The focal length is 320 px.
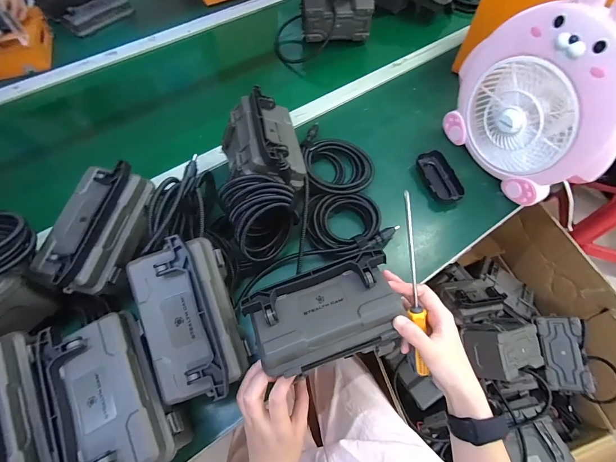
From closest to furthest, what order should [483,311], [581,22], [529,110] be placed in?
[581,22] → [529,110] → [483,311]

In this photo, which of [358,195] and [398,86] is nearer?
[358,195]

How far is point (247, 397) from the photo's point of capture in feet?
1.155

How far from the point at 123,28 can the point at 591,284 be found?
4.472 feet

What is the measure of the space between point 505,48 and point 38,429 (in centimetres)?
77.5

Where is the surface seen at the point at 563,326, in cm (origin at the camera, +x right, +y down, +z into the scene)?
(57.4, 21.4, 72.9)

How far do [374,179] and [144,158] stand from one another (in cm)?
62.0

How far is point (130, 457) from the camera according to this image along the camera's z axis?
12.34 inches

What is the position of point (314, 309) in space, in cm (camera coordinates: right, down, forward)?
(0.7, 9.0, 37.1)

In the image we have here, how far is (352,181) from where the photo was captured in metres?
0.609

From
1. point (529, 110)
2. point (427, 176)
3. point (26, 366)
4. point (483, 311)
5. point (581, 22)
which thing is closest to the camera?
point (26, 366)

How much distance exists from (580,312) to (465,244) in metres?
0.481

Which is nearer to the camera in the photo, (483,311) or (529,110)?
(529,110)

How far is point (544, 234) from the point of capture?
0.836 m

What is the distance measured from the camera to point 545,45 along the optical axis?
44.8 centimetres

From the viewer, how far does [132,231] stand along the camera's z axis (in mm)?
455

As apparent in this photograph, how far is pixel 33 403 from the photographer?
337mm

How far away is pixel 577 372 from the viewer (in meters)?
0.694

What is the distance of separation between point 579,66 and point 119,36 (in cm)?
104.4

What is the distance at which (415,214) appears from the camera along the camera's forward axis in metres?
0.582

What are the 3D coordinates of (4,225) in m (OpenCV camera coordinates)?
(-0.371, -0.007, 0.397)

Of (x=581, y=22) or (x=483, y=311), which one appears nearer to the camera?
(x=581, y=22)

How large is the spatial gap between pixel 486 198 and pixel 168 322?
0.556 meters
